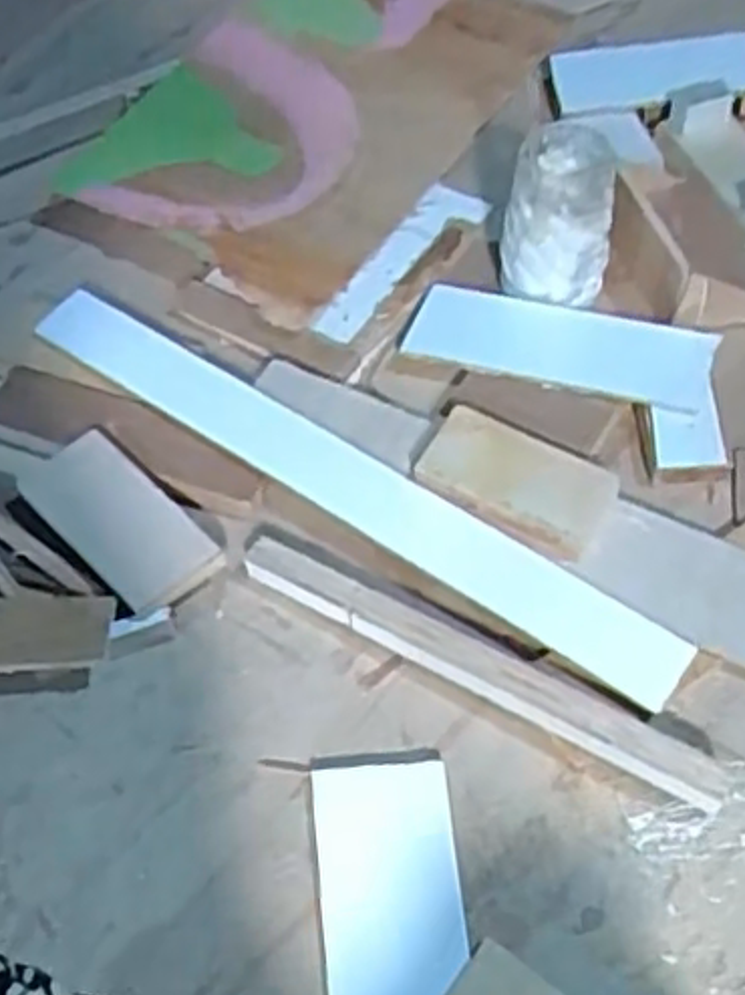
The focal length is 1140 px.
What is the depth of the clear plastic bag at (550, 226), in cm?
68.7
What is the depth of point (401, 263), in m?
0.74
